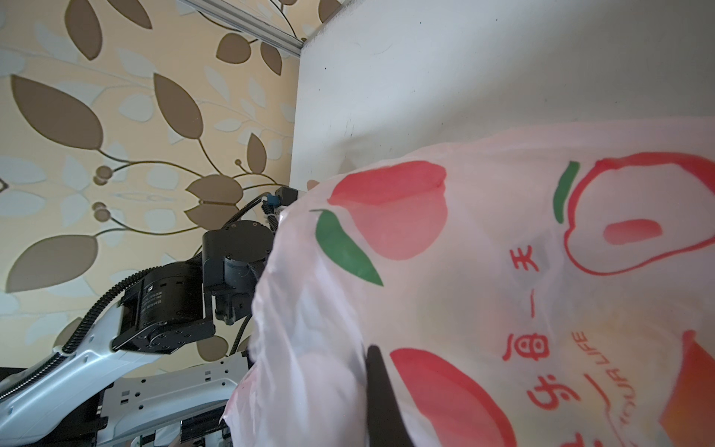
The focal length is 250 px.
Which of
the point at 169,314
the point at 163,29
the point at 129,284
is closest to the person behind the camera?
the point at 169,314

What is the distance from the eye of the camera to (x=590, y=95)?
211 mm

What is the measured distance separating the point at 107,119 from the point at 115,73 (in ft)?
0.327

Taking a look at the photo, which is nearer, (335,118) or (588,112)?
(588,112)

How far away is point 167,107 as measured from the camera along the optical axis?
0.645m

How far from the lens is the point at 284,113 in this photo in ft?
2.714

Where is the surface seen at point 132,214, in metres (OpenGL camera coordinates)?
(-0.573, 0.017, -0.631)

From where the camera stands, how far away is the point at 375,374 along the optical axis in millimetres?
79

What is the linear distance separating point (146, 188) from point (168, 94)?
0.233 meters

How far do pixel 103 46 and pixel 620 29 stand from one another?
89.6 cm

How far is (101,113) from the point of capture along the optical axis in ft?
1.885

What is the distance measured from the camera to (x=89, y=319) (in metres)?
0.279

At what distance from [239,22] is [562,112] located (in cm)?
82.1

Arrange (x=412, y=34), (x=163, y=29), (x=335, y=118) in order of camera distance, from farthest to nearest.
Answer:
(x=163, y=29)
(x=335, y=118)
(x=412, y=34)

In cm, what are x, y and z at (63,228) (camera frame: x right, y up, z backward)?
(-66.8, -1.5, -56.4)

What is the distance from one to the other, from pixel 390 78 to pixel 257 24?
552mm

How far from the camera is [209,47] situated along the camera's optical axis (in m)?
0.681

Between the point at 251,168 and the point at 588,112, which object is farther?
the point at 251,168

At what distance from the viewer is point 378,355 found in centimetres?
8.9

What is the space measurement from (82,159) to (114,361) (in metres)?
0.545

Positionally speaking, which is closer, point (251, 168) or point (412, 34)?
point (412, 34)

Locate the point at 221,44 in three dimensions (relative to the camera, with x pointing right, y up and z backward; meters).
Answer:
(-0.385, 0.459, -0.695)

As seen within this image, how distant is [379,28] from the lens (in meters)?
0.429
